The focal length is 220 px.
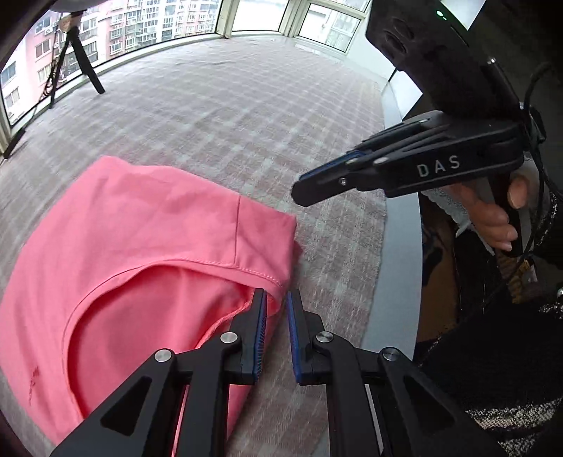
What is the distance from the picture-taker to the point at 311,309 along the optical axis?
159mm

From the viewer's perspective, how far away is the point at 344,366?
0.198 ft

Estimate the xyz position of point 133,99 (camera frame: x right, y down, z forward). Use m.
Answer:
(-0.233, -0.222, 0.232)

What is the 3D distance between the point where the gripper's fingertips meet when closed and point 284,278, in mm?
16

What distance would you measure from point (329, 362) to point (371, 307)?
12.8 centimetres

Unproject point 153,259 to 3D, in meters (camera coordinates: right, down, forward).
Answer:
(-0.080, 0.014, 0.120)

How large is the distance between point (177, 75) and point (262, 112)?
222 mm

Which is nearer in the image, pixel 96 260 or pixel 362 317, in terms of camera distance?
pixel 96 260

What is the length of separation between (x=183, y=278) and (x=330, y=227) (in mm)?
140

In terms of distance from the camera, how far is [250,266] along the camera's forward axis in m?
0.134

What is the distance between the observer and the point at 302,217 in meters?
0.199

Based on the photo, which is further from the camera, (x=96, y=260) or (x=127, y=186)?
(x=127, y=186)

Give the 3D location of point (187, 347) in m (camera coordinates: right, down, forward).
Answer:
(-0.054, 0.065, 0.108)

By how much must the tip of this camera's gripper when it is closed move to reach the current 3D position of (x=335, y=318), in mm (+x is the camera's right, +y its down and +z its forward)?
(47, 30, 31)

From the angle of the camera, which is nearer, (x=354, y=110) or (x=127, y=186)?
(x=127, y=186)

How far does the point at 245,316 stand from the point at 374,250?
0.535 ft

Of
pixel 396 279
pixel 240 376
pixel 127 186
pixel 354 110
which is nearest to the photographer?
pixel 240 376

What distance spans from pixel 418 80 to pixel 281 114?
23.2 centimetres

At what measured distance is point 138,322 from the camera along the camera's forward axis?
0.105 meters

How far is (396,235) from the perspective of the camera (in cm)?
22.7

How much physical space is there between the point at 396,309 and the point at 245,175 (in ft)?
0.666

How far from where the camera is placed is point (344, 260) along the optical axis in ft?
0.627

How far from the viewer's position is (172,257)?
4.87 inches

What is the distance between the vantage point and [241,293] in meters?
0.130

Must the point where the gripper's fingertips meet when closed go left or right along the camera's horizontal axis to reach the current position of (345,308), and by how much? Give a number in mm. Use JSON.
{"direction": "right", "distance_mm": 57}

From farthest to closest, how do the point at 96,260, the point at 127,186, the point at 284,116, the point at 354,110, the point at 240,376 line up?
the point at 354,110, the point at 284,116, the point at 127,186, the point at 96,260, the point at 240,376

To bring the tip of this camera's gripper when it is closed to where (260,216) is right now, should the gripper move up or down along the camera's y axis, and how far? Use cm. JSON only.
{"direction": "up", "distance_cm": 5.0}
